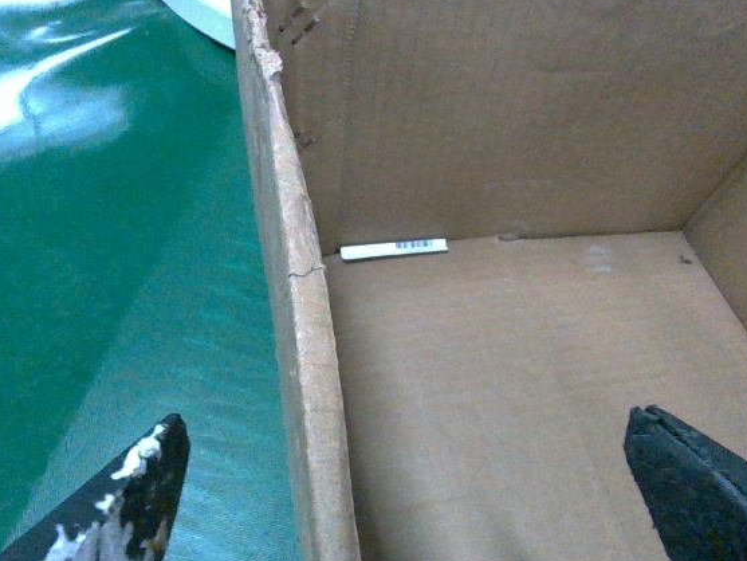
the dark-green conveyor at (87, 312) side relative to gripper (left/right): Left.
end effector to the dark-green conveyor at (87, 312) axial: 8.2 in.
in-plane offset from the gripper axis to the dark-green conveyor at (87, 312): Left: 7.0 in; down: 3.8 in.
